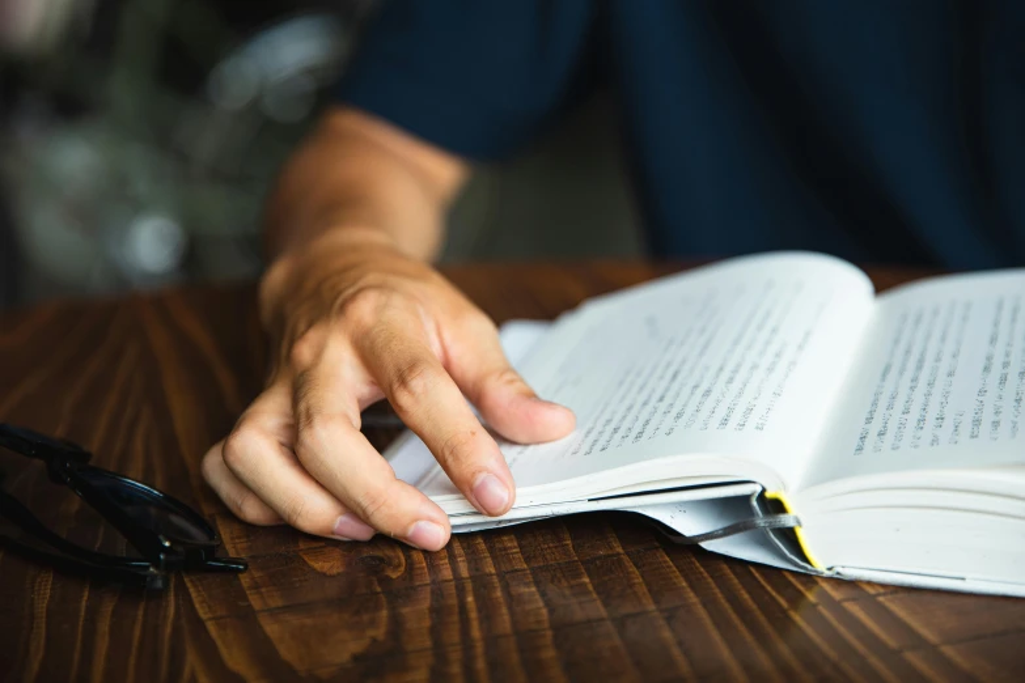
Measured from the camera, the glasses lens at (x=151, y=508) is 0.501 meters away.
